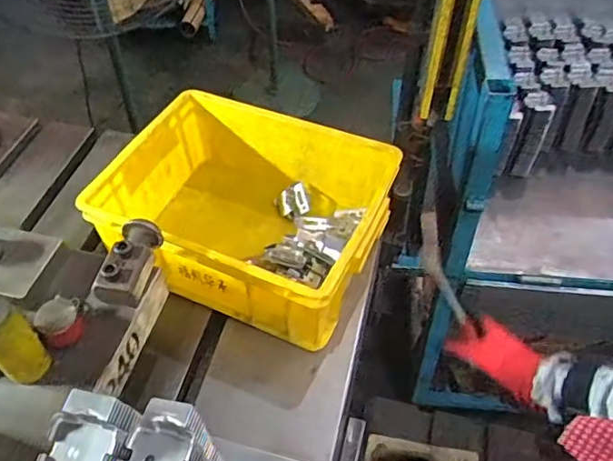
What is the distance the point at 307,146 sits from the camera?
0.783 metres

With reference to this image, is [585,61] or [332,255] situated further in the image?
[585,61]

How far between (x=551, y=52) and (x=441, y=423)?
1.020 m

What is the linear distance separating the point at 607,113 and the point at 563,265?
15.31 inches

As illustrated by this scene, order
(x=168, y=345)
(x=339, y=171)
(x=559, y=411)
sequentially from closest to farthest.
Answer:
(x=559, y=411)
(x=168, y=345)
(x=339, y=171)

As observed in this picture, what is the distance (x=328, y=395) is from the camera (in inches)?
25.63

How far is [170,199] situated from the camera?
2.787 feet

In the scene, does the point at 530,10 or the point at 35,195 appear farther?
the point at 530,10

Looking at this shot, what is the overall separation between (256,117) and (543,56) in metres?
0.861

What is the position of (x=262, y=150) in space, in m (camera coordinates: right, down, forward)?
(-0.067, -0.120, 0.823)

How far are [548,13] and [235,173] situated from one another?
100.0 cm

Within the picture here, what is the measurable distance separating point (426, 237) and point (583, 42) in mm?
717

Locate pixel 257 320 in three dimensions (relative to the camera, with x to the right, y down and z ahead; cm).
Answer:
(-6.1, 11.2, 68.0)

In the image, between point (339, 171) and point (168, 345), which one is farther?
point (339, 171)

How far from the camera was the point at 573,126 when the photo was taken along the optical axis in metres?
1.268

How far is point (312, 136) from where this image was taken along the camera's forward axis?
76.9cm

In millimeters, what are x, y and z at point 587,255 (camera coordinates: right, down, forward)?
(569, 52, 1126)

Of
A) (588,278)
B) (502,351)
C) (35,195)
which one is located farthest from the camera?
(588,278)

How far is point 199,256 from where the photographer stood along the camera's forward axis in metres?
0.615

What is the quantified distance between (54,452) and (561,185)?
1.229 meters

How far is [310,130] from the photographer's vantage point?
76.6 centimetres

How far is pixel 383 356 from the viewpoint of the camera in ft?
5.362

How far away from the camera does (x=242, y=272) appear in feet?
1.986
